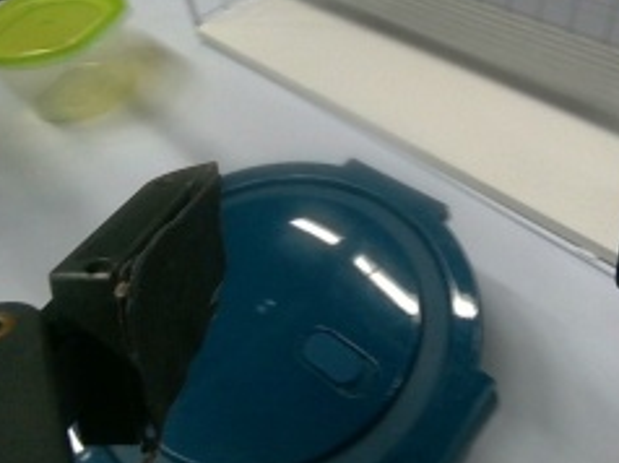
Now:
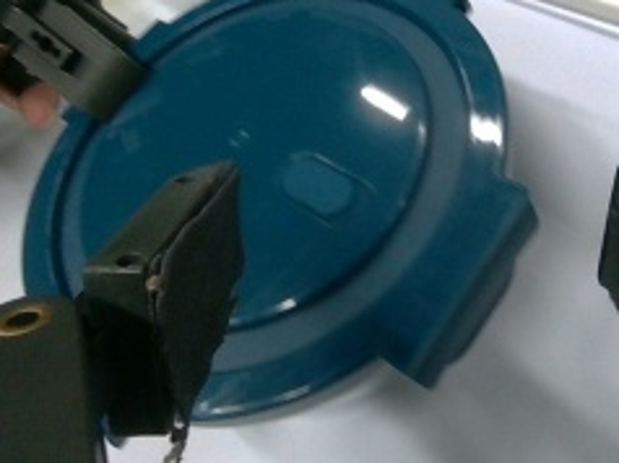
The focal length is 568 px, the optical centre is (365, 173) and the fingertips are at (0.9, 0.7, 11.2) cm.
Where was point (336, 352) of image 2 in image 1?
out of view
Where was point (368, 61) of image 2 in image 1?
[373, 254]
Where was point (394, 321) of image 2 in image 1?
out of view
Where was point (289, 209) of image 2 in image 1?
[307, 373]
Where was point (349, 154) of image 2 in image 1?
[359, 334]
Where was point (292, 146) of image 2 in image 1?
[312, 320]
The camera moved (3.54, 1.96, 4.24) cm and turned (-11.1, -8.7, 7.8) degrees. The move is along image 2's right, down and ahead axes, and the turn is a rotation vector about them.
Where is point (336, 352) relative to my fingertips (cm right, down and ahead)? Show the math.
In image 1: out of view, so can't triangulate
Estimated depth ≈ 12.4 cm
Right of the camera = (x - centre x) · depth / focal length = (336 - 365) · 12.4 / 568 = -0.6 cm
Down from the camera = (y - centre y) · depth / focal length = (352 - 173) · 12.4 / 568 = 3.9 cm
From the fingertips = (right, down, depth) - fingertips = (-0.6, 3.9, 12.4) - (0.9, 0.7, 11.2) = (-1.5, 3.2, 1.2) cm
If I closed now, would that point be between the fingertips? no
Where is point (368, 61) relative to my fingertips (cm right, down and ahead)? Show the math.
In image 1: (373, 254)
Lens distortion: small
With the camera's turn undone = (373, 254) rotated by (11.1, 8.7, -7.8) degrees = (463, 136)
Parallax in x = 463 - 368 = 95 px
Pixels from centre = 463 - 365 = 98 px
Depth = (focal length · move right - pixels from centre · move ahead) / parallax = (568 · 3.54 - 98 · 4.24) / 95 = (2010.72 - 415.52) / 95 = 1595.2 / 95 = 16.8 cm
Right of the camera = (x - centre x) · depth / focal length = (368 - 365) · 16.8 / 568 = 0.1 cm
Down from the camera = (y - centre y) · depth / focal length = (61 - 173) · 16.8 / 568 = -3.3 cm
From the fingertips = (right, down, depth) - fingertips = (0.1, -3.3, 16.8) - (0.9, 0.7, 11.2) = (-0.8, -4.0, 5.6) cm
If I closed now, would that point be between the fingertips? no
